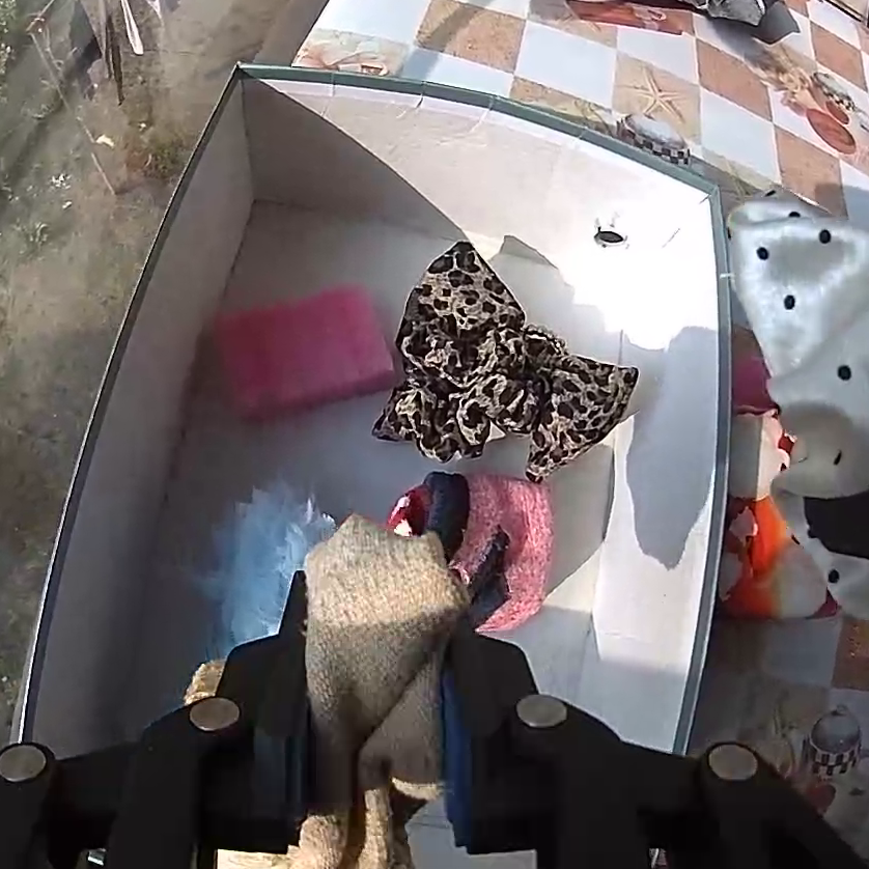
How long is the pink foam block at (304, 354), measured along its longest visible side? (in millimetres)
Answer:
70 mm
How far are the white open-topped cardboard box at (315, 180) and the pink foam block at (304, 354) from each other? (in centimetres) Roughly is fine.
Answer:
9 cm
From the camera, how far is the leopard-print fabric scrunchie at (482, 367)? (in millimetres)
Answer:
255 mm
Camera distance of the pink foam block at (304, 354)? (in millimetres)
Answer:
272 mm
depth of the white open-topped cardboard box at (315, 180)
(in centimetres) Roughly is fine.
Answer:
29 cm
